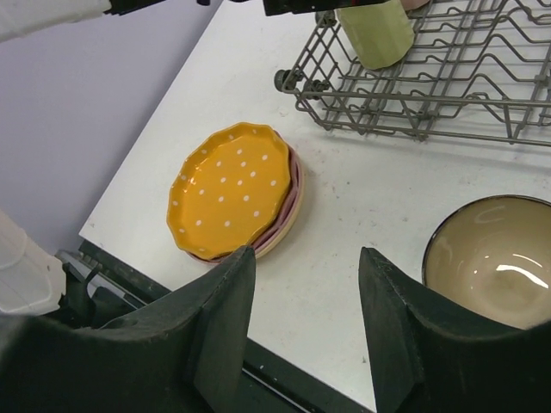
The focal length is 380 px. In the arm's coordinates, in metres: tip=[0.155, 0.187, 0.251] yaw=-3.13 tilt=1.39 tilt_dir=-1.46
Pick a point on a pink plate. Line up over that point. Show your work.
Pink plate: at (294, 187)
Going straight down, the gripper lands at: (436, 339)
Error right in the picture ≈ -0.134 m
Error up in the picture ≈ 0.182 m
Picture right, in the arm's axes = (cos(yaw), sin(yaw)) = (cos(-3.13), sin(-3.13)) = (-1.000, -0.012)
Picture up, in the arm's axes = (-sin(yaw), cos(yaw)) = (0.012, -1.000)
Move = error right * picture right + error up * picture up = -0.134 * (-1.000, -0.012) + 0.182 * (0.012, -1.000) = (0.136, -0.180) m
New position = tip + move = (0.155, 0.187) + (0.136, -0.180) = (0.291, 0.007) m
Distance to move = sqrt(0.136^2 + (-0.180)^2) = 0.226 m
Already lined up (within 0.02 m)? 0.226 >= 0.02, so no
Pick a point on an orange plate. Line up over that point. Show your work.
Orange plate: at (231, 189)
Going straight down, the gripper lands at: (436, 339)
Error right in the picture ≈ -0.230 m
Error up in the picture ≈ 0.202 m
Picture right, in the arm's axes = (cos(yaw), sin(yaw)) = (cos(-3.13), sin(-3.13)) = (-1.000, -0.012)
Picture up, in the arm's axes = (-sin(yaw), cos(yaw)) = (0.012, -1.000)
Move = error right * picture right + error up * picture up = -0.230 * (-1.000, -0.012) + 0.202 * (0.012, -1.000) = (0.232, -0.199) m
New position = tip + move = (0.155, 0.187) + (0.232, -0.199) = (0.387, -0.012) m
Distance to move = sqrt(0.232^2 + (-0.199)^2) = 0.306 m
Already lined up (within 0.02 m)? 0.306 >= 0.02, so no
